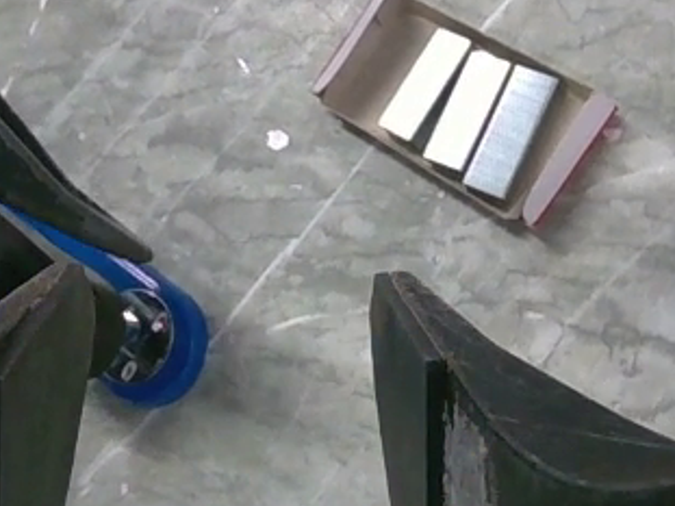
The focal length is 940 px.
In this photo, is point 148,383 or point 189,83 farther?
point 189,83

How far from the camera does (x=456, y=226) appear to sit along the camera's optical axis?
26.2 centimetres

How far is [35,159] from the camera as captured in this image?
21.1 centimetres

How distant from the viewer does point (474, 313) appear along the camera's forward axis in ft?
0.84

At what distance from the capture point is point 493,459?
7.4 cm

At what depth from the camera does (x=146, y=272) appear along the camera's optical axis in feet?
0.92

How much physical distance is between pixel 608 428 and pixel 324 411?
185 millimetres

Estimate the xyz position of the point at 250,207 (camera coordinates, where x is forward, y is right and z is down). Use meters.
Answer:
(0.288, -0.027, -0.014)

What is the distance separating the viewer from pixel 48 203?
21.5 cm

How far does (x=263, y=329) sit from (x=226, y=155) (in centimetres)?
5.7

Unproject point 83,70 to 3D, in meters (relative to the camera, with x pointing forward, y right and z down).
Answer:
(0.325, -0.091, -0.065)

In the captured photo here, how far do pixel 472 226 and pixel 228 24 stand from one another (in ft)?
0.36

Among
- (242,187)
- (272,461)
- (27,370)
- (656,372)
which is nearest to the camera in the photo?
(27,370)

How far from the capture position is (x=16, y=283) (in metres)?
0.25

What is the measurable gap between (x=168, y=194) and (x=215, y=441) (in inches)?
3.13

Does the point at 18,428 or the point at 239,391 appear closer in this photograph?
the point at 18,428

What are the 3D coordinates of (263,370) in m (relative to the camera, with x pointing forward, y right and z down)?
(0.275, -0.022, 0.033)

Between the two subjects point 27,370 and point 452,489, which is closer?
point 452,489

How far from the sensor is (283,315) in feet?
0.91

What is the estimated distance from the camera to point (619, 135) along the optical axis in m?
0.25

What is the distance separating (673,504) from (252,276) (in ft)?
0.79

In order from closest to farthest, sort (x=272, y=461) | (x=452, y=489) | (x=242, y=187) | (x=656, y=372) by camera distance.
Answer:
1. (x=452, y=489)
2. (x=656, y=372)
3. (x=272, y=461)
4. (x=242, y=187)

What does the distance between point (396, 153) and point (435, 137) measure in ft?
0.04
